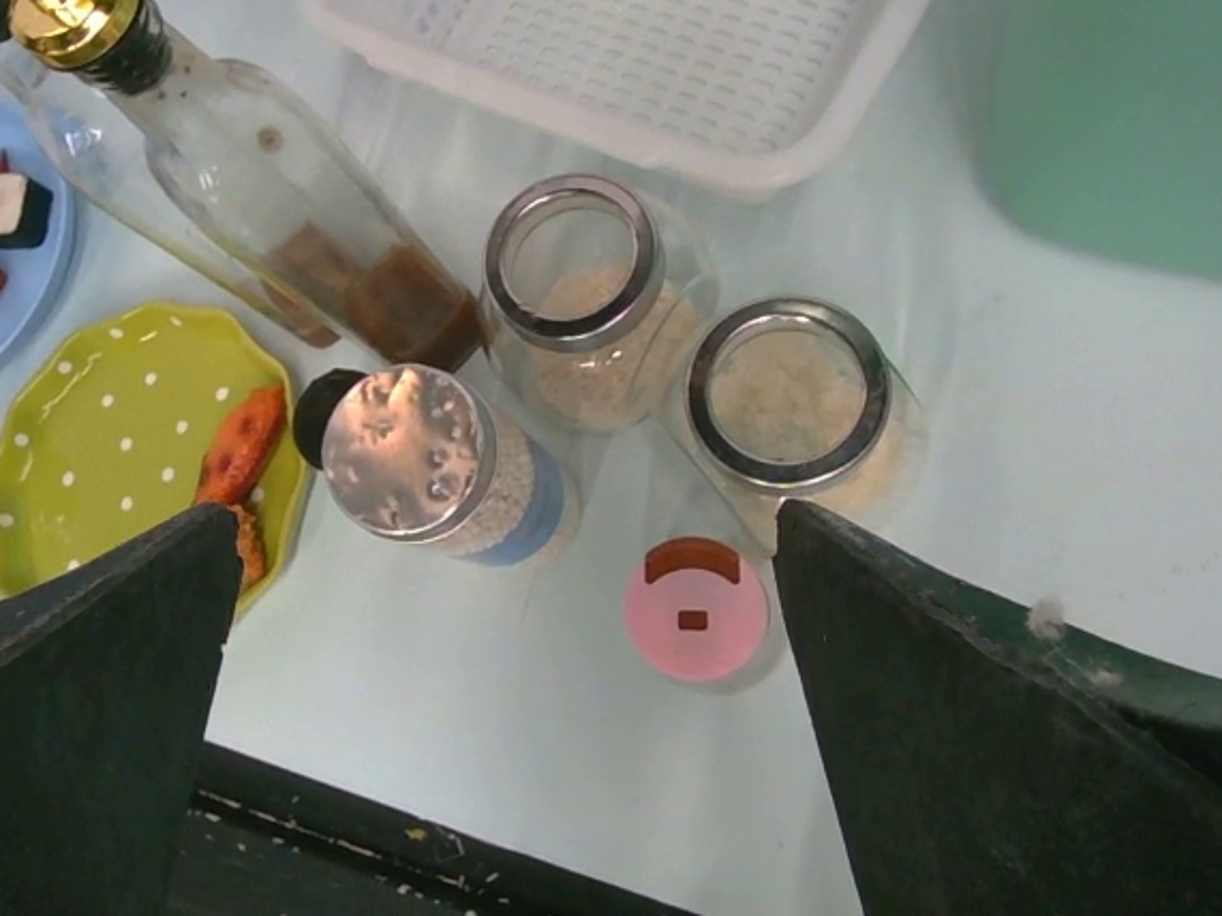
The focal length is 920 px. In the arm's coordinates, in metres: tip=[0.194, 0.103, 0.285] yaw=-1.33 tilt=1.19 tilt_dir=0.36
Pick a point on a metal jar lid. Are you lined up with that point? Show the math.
Metal jar lid: at (403, 454)
Where the gripper would land if it went straight down: (658, 598)
Error right in the image ~ -0.074 m
Error up in the image ~ 0.044 m
Image right, in the arm's axes = (cos(yaw), sin(yaw)) = (cos(-1.33), sin(-1.33)) = (0.238, -0.971)
Image up, in the arm's axes = (-sin(yaw), cos(yaw)) = (0.971, 0.238)
Move = error right * image right + error up * image up = -0.074 * (0.238, -0.971) + 0.044 * (0.971, 0.238) = (0.025, 0.082) m
Goal = tip + move = (0.194, 0.103) + (0.025, 0.082) = (0.219, 0.185) m
Distance to move = sqrt(0.025**2 + 0.082**2) = 0.086 m
Lined up (within 0.02 m)? 0.086 >= 0.02, so no
